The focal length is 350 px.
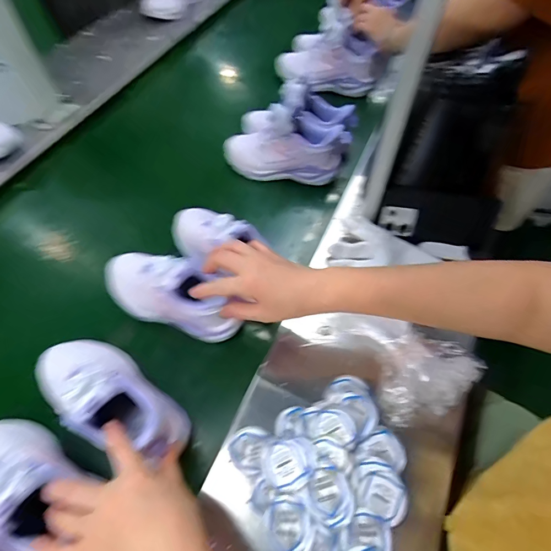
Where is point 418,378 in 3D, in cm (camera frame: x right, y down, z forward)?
(16.7, 12.0, 41.3)

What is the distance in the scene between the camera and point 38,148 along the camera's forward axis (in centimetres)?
67.9

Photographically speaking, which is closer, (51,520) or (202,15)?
(51,520)

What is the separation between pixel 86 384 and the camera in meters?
0.353

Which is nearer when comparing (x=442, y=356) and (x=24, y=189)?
(x=442, y=356)

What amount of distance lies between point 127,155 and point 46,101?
0.226 metres

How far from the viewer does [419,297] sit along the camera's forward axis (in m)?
0.353

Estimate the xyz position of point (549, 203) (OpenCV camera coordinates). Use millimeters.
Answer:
(993, -261, 1282)

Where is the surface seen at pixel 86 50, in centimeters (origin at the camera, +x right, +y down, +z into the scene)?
(-46.0, -54.6, 86.0)

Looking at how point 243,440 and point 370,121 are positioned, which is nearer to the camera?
point 243,440

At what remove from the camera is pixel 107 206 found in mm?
664

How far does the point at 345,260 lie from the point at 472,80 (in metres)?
0.275

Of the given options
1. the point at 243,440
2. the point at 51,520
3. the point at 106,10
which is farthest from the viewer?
the point at 106,10

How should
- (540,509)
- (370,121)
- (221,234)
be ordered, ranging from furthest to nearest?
1. (370,121)
2. (221,234)
3. (540,509)

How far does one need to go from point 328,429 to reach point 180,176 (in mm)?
510

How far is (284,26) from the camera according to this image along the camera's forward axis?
1.012 meters

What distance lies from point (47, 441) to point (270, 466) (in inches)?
10.53

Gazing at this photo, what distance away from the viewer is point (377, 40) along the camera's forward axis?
772mm

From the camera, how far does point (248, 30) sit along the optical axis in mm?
1039

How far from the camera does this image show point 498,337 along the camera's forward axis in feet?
1.173

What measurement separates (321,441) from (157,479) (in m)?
0.169

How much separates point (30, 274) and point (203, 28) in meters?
0.854

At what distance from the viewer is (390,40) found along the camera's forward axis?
752 mm
